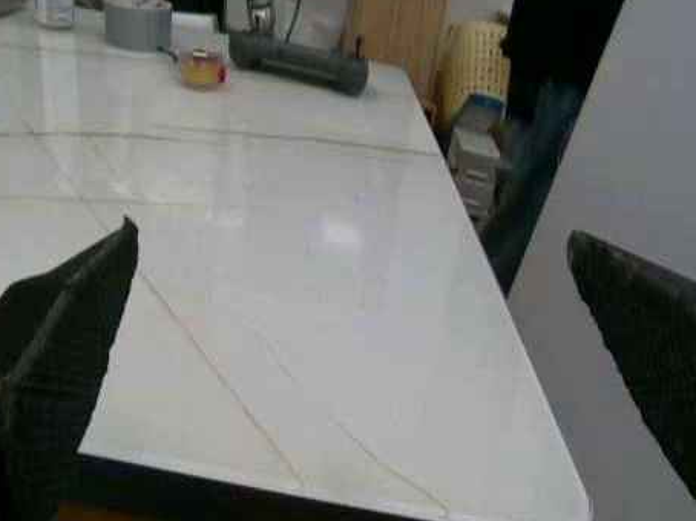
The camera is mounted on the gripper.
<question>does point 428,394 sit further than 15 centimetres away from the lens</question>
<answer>Yes</answer>
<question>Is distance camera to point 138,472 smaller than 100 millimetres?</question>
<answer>No</answer>
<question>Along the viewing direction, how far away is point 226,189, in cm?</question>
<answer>43.7 centimetres</answer>
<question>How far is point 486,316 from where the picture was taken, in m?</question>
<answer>0.366 metres</answer>
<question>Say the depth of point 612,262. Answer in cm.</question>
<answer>11.0 centimetres</answer>
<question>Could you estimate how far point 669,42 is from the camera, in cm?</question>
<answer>47.8 centimetres</answer>
